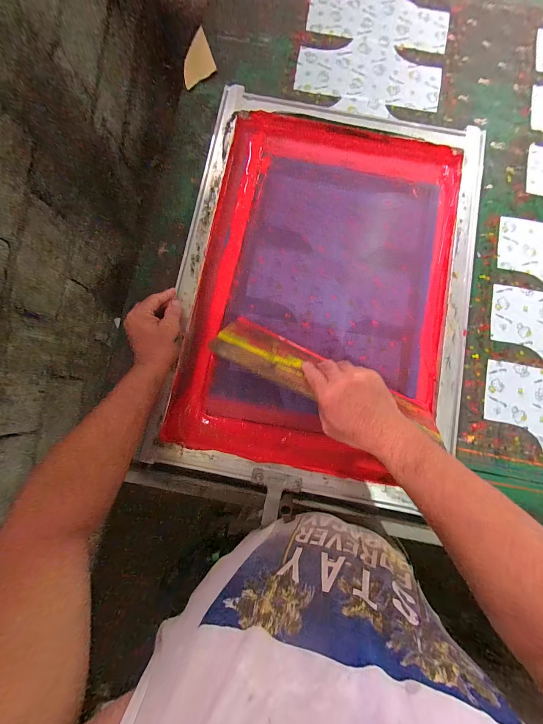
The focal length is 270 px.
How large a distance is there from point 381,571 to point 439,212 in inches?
24.82

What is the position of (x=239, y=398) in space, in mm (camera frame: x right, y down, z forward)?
(-60, 68, 499)

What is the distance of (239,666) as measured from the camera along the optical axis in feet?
0.638

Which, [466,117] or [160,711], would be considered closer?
[160,711]

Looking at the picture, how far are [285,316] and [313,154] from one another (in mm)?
361

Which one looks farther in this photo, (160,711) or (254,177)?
(254,177)

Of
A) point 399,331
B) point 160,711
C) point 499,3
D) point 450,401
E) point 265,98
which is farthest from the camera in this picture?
point 499,3

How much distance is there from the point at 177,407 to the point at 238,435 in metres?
0.119

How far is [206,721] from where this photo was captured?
16.3 cm

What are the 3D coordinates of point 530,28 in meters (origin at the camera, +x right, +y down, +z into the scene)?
(0.607, -0.781, 0.628)

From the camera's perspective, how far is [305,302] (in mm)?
522

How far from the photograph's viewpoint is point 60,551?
29.8cm

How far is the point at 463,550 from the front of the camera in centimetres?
26.3

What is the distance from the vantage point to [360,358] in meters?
0.504

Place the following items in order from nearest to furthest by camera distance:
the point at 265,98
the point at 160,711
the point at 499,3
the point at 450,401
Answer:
the point at 160,711 < the point at 450,401 < the point at 265,98 < the point at 499,3

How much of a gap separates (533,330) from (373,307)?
0.315 meters

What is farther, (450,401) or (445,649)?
(450,401)

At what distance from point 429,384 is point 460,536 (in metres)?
0.285

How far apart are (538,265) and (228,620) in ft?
2.538

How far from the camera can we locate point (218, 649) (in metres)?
0.207

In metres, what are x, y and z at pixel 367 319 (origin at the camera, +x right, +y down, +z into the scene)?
(0.185, -0.082, 0.516)

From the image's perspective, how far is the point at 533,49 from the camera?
0.618m

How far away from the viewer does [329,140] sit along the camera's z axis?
1.861 ft
